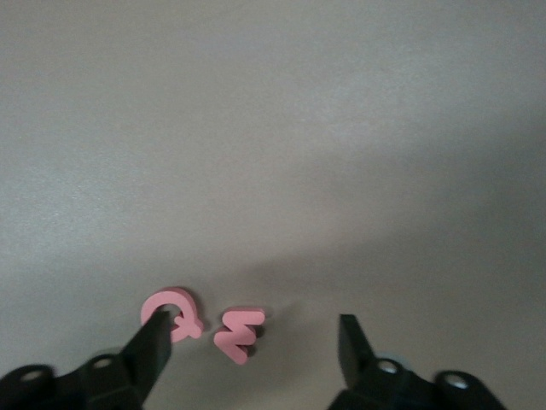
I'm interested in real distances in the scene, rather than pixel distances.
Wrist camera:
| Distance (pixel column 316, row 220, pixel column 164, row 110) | 4.5 in |
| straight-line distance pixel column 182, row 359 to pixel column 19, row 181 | 5.8 in |
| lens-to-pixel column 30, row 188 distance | 7.7 in |
